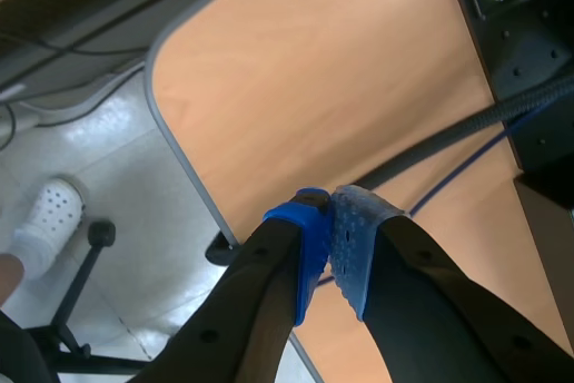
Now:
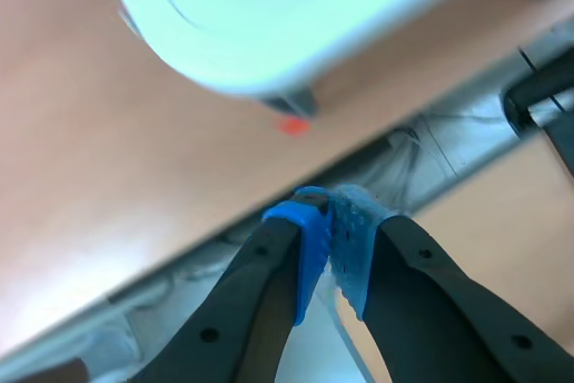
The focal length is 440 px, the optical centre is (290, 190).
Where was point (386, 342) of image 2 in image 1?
on the gripper
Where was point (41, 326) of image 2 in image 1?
out of view
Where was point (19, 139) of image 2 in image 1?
out of view
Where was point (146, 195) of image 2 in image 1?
out of view
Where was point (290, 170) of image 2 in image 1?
out of view
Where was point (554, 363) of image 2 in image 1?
on the gripper
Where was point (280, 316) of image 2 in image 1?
on the gripper
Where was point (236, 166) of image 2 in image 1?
out of view
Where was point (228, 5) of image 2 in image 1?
out of view
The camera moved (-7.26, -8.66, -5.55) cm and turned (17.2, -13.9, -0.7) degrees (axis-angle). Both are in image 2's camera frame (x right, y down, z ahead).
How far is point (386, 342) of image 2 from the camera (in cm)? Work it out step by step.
In image 1: it moves with the camera, so can't triangulate
Depth ≈ 10.2 cm
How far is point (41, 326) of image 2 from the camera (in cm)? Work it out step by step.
In image 1: out of view, so can't triangulate
Depth ≈ 48.3 cm
